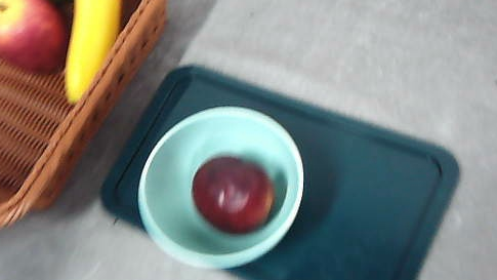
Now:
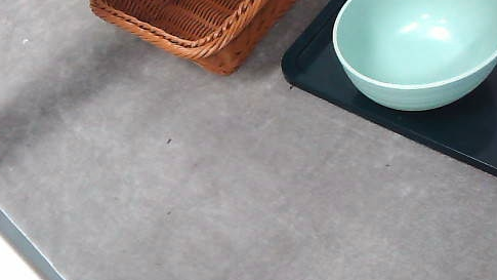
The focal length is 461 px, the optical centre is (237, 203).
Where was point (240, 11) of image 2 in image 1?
[40, 167]
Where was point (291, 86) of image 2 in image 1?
[116, 219]
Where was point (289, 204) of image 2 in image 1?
out of view
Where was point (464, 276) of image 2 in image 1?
out of view
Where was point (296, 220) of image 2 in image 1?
out of view
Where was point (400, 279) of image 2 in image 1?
out of view
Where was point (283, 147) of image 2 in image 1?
out of view
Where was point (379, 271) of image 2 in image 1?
out of view
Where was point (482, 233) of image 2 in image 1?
out of view
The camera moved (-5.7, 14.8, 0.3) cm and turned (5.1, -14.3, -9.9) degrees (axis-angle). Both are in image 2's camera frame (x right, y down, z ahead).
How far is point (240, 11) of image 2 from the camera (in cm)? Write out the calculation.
Match in image 1: (40, 167)
Lens distortion: small
Without the rotation = (40, 167) rotated by (-5.1, 14.3, 9.9) degrees = (170, 188)
Parallax in y = 188 - 11 = 177 px
Pixels from centre = 188 - 203 = -15 px
Depth = (focal length × move down - pixels from centre × move ahead) / parallax = (461 × 14.8 - (-15) × 0.3) / 177 = (6822.8 - (-4.5)) / 177 = 6827.3 / 177 = 38.6 cm
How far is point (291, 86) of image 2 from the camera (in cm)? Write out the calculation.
Match in image 1: (116, 219)
Lens distortion: small
Without the rotation = (116, 219) rotated by (-5.1, 14.3, 9.9) degrees = (229, 248)
Parallax in y = 248 - 86 = 162 px
Pixels from centre = 248 - 203 = 45 px
Depth = (focal length × move down - pixels from centre × move ahead) / parallax = (461 × 14.8 - 45 × 0.3) / 162 = (6822.8 - 13.5) / 162 = 6809.3 / 162 = 42.0 cm
